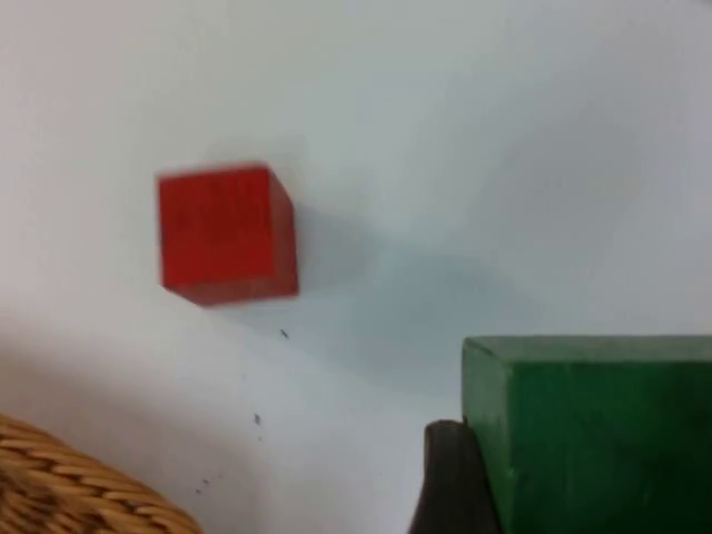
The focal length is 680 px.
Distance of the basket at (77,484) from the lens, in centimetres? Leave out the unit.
25.8
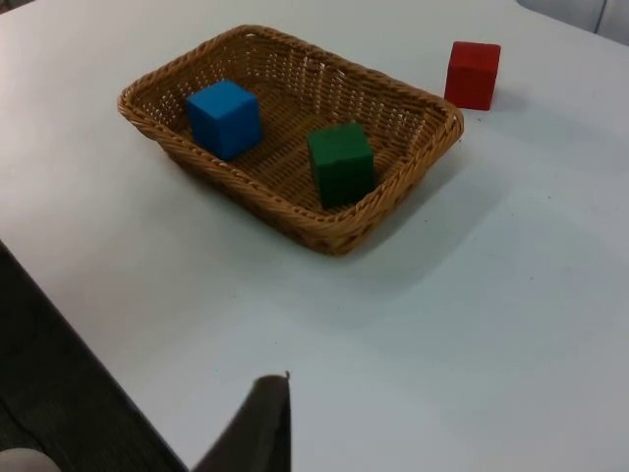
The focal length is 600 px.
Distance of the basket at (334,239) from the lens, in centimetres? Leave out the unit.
48.2
